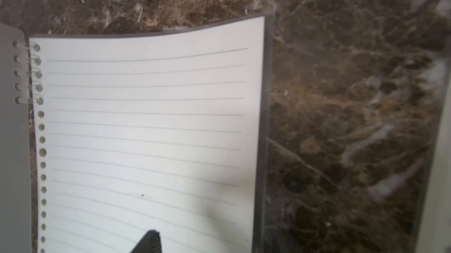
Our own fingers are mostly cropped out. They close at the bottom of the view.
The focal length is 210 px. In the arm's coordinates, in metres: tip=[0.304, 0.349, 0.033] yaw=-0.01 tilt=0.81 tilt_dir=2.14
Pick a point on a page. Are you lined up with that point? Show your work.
Page: pixel (147, 113)
Spot straight below the gripper: (235, 228)
Offset right in the image ≈ -0.065 m
Offset up in the image ≈ 0.064 m
Image right, in the arm's axes = (cos(yaw), sin(yaw)) = (cos(-0.01), sin(-0.01)) = (1.000, -0.010)
Image up, in the arm's axes = (-sin(yaw), cos(yaw)) = (0.010, 1.000)
Move = offset right × image right + offset up × image up = -0.065 × (1.000, -0.010) + 0.064 × (0.010, 1.000) = (-0.064, 0.065) m
New position = tip + move = (0.304, 0.349) + (-0.064, 0.065) = (0.240, 0.414) m
Distance to move = √((-0.064)² + 0.065²) = 0.091 m
Lined up (within 0.02 m)? 0.091 ≥ 0.02, so no
